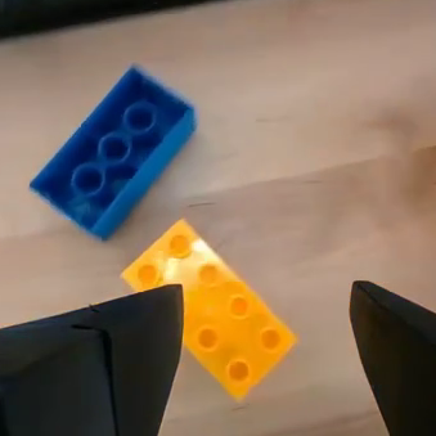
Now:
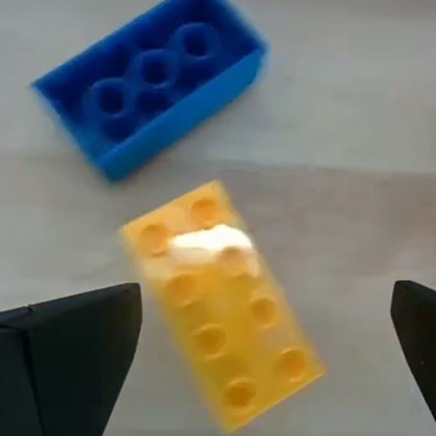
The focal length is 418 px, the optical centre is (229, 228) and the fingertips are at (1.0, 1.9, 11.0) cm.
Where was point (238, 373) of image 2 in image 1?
[233, 356]
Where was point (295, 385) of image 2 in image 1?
[277, 354]
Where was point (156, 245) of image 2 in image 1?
[151, 279]
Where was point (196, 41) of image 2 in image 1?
[140, 117]
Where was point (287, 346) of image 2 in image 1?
[263, 328]
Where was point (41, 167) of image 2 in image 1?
[49, 243]
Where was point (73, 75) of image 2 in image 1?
[57, 169]
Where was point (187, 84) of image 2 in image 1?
[144, 151]
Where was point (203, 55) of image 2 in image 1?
[149, 126]
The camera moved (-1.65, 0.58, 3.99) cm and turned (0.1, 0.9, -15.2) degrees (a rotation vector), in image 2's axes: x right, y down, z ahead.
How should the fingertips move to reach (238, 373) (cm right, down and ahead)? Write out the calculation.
Match in image 1: (233, 356)
Lens distortion: small
Without the rotation = (233, 356) rotated by (-0.1, -0.9, 15.2) degrees = (193, 353)
Parallax in x = 193 - 238 = -45 px
Pixels from centre = 193 - 229 = -36 px
Depth = (focal length · move right - pixels from centre · move ahead) / parallax = (418 · (-1.65) - (-36) · 3.99) / (-45) = (-689.7 - (-143.64)) / (-45) = -546.06 / (-45) = 12.1 cm
Right of the camera = (x - centre x) · depth / focal length = (238 - 229) · 12.1 / 418 = 0.3 cm
Down from the camera = (y - centre y) · depth / focal length = (373 - 228) · 12.1 / 418 = 4.2 cm
From the fingertips = (right, down, depth) - fingertips = (0.3, 4.2, 12.1) - (1.0, 1.9, 11.0) = (-0.7, 2.3, 1.1) cm
Is that point where the fingertips would close? no
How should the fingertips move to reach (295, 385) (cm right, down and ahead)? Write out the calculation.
Match in image 1: (277, 354)
Lens distortion: small
Without the rotation = (277, 354) rotated by (-0.1, -0.9, 15.2) degrees = (236, 362)
Parallax in x = 236 - 295 = -59 px
Pixels from centre = 236 - 229 = 7 px
Depth = (focal length · move right - pixels from centre · move ahead) / parallax = (418 · (-1.65) - 7 · 3.99) / (-59) = (-689.7 - 27.93) / (-59) = -717.63 / (-59) = 12.2 cm
Right of the camera = (x - centre x) · depth / focal length = (295 - 229) · 12.2 / 418 = 1.9 cm
Down from the camera = (y - centre y) · depth / focal length = (385 - 228) · 12.2 / 418 = 4.6 cm
From the fingertips = (right, down, depth) - fingertips = (1.9, 4.6, 12.2) - (1.0, 1.9, 11.0) = (0.9, 2.7, 1.2) cm
Is that point where the fingertips would close? no
